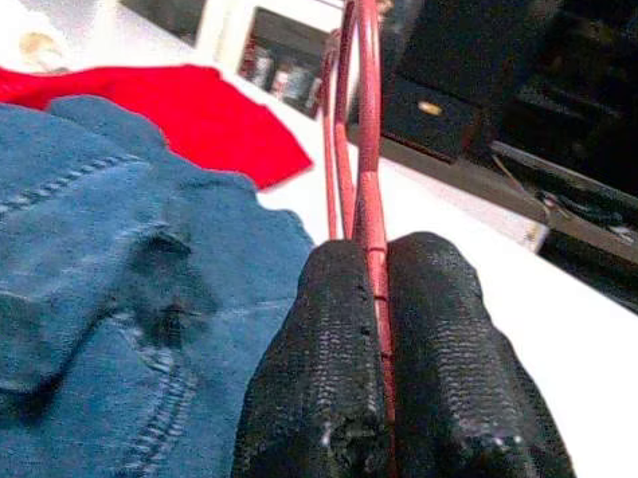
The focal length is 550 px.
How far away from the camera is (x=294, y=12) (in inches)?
51.17

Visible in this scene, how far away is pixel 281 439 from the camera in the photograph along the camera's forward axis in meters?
0.06

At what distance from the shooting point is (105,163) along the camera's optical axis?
25.3 centimetres

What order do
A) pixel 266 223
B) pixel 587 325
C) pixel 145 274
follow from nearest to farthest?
pixel 145 274
pixel 266 223
pixel 587 325

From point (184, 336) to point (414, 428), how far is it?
8.01 inches

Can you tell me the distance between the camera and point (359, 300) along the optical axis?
73mm

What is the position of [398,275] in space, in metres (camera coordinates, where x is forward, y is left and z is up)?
(0.085, -0.012, -0.006)

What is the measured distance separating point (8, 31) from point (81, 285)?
1.737 ft

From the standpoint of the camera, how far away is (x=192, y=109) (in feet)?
1.81

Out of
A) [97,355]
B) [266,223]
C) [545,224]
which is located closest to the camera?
[97,355]

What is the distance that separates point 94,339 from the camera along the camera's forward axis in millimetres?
190

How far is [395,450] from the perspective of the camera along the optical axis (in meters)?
0.06

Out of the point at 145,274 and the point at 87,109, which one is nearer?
the point at 145,274

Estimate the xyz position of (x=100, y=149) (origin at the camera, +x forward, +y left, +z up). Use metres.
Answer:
(0.264, 0.107, 0.044)

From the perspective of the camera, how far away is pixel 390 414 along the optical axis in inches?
2.61

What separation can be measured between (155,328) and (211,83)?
1.425 feet

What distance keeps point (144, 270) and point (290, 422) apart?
181 millimetres

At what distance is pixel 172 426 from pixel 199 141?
374mm

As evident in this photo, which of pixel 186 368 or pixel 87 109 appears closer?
pixel 186 368

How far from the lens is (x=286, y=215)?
40.3 cm

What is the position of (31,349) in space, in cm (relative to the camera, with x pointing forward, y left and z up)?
(16.8, 8.7, -3.3)

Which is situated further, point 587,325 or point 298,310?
point 587,325

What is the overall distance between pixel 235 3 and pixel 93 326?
1.30 meters
